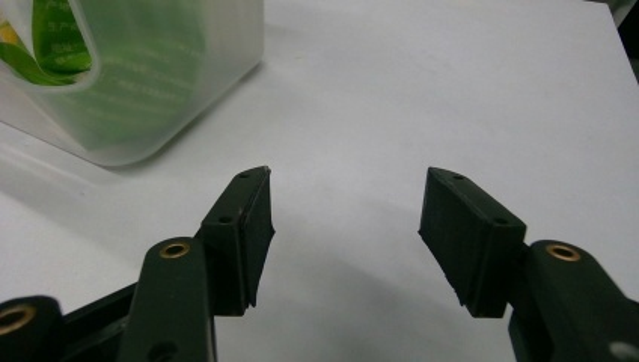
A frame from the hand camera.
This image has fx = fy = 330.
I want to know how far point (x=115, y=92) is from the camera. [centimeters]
12.5 cm
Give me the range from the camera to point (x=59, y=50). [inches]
4.4 in
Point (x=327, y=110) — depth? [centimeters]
19.0 cm
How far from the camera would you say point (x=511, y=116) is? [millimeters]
188 mm
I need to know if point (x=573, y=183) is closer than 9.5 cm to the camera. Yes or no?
No
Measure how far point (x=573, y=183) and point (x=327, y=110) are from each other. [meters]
0.129 m
